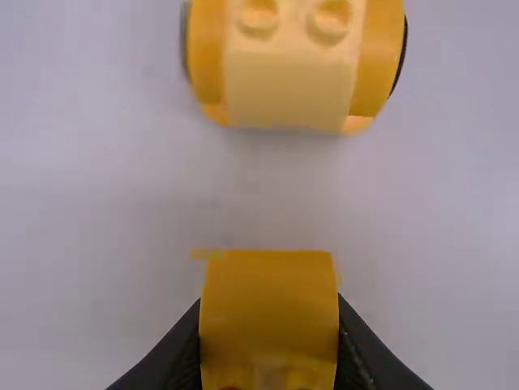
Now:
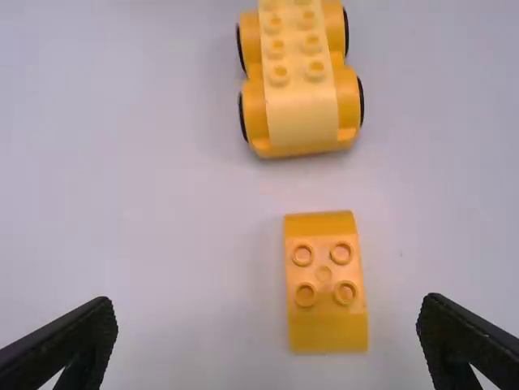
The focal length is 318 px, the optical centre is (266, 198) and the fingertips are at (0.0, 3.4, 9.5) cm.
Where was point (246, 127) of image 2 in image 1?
[190, 69]
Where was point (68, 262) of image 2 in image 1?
out of view
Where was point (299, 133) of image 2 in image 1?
[277, 110]
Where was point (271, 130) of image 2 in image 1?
[230, 99]
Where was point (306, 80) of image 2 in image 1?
[308, 32]
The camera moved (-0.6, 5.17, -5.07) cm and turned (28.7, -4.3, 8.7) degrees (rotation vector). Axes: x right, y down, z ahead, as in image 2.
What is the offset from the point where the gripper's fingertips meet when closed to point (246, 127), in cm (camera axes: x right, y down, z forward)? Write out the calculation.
Same point in image 1: (190, 69)
Lens distortion: small
Without the rotation = (190, 69) rotated by (-28.7, 4.3, -8.7) degrees = (213, 245)
Parallax in y = 245 - 127 = 118 px
Pixels from centre = 245 - 198 = 47 px
Depth = (focal length · move down - pixels from centre · move ahead) / parallax = (318 · 5.17 - 47 · (-5.07)) / 118 = (1644.06 - (-238.29)) / 118 = 1882.35 / 118 = 16.0 cm
Right of the camera = (x - centre x) · depth / focal length = (246 - 266) · 16.0 / 318 = -1.0 cm
Down from the camera = (y - centre y) · depth / focal length = (127 - 198) · 16.0 / 318 = -3.6 cm
From the fingertips = (right, down, depth) - fingertips = (-1.0, -3.6, 16.0) - (0.0, 3.4, 9.5) = (-1.0, -7.0, 6.5) cm
Between the fingers? no
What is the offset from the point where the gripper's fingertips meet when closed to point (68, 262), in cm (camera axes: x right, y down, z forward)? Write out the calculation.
Same point in image 1: out of view, so can't triangulate
Depth ≈ 16.9 cm
Right of the camera ≈ -10.7 cm
Down from the camera ≈ 3.4 cm
From the fingertips = (right, down, depth) - fingertips = (-10.7, 3.4, 16.9) - (0.0, 3.4, 9.5) = (-10.7, 0.0, 7.4) cm
Between the fingers? no
